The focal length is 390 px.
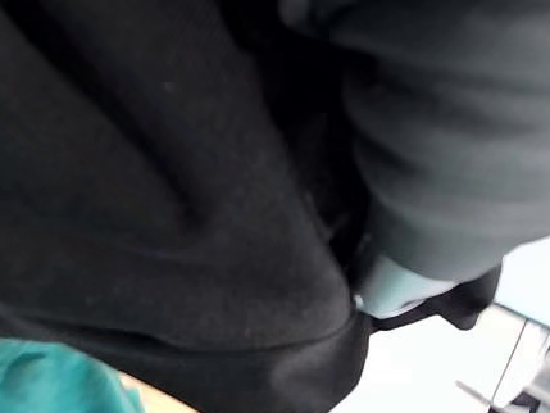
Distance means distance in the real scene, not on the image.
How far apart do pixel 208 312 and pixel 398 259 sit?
3.6 centimetres

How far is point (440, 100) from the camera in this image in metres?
0.049

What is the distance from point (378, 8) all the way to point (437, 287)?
52 millimetres

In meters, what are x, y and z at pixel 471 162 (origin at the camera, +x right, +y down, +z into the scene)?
(0.025, -0.006, 0.052)

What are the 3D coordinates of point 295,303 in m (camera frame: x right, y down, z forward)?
(0.004, 0.018, 0.071)

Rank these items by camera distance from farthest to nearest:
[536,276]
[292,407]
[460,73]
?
[536,276] > [292,407] > [460,73]

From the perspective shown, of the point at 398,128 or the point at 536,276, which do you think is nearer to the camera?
the point at 398,128

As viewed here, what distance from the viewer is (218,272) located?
0.067 m

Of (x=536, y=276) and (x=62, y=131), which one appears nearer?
(x=62, y=131)

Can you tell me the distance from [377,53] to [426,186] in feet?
0.065

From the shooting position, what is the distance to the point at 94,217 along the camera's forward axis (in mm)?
61

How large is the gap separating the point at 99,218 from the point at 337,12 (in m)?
0.045

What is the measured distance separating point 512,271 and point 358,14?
405 millimetres

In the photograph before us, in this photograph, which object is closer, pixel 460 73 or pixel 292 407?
pixel 460 73

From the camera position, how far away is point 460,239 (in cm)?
6.2

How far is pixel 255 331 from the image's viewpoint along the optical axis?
71 mm

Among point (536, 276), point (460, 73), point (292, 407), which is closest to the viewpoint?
point (460, 73)

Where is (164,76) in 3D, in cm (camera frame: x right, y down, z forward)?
(-1.4, -1.6, 5.0)

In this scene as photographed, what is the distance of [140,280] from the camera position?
0.214 ft

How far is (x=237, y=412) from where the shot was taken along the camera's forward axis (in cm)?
8.4

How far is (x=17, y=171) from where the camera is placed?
0.057 m

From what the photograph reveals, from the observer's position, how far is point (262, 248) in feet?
0.217

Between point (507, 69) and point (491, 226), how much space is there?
0.084 feet
